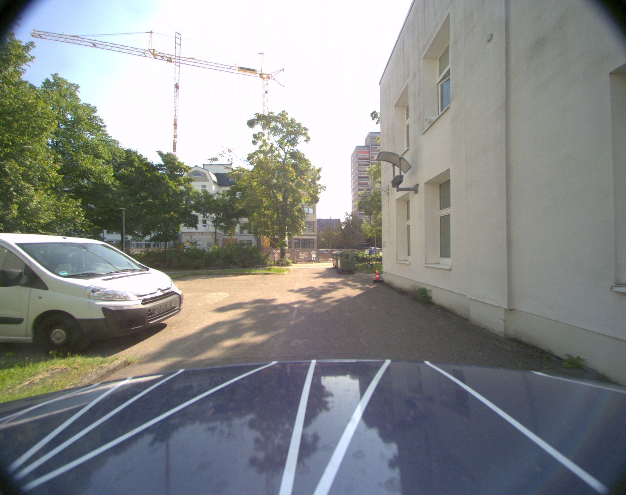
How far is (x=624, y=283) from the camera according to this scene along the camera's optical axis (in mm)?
2225

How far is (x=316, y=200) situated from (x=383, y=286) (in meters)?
14.7

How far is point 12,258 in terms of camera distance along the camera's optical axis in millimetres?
3373

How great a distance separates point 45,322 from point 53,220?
11.1 meters

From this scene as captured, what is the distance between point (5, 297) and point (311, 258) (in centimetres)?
2794

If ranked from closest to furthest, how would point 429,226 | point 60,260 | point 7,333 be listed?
point 7,333, point 60,260, point 429,226

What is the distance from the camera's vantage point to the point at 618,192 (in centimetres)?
222

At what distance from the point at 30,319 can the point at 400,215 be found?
29.4 ft

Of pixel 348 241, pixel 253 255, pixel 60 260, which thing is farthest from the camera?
pixel 348 241

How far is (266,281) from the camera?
1125cm

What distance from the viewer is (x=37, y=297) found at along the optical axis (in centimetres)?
315

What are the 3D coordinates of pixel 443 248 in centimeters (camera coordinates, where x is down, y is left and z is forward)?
(-5, -354, 602)

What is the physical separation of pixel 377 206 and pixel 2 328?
22.2 metres

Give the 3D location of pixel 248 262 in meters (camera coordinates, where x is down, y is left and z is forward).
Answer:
(1.08, 5.68, 19.02)

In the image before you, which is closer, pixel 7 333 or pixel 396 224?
pixel 7 333

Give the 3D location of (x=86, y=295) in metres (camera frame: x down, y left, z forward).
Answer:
(0.69, 3.47, 3.34)

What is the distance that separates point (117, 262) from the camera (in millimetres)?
4758

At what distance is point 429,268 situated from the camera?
19.7ft

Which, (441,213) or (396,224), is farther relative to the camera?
(396,224)

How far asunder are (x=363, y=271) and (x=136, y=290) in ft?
43.4

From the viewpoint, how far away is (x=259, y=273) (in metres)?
13.5

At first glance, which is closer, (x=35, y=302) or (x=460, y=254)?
(x=35, y=302)

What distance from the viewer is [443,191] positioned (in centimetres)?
585
